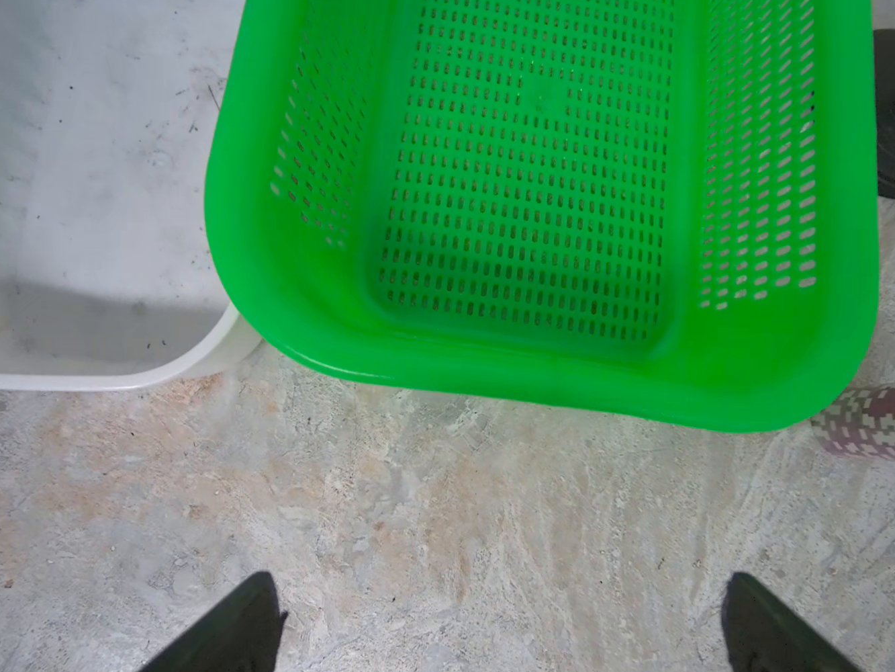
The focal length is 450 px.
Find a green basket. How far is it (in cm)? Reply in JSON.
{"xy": [532, 150], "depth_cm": 28.2}
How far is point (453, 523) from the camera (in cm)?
24.8
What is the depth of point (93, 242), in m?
0.25
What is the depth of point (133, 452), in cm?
23.7
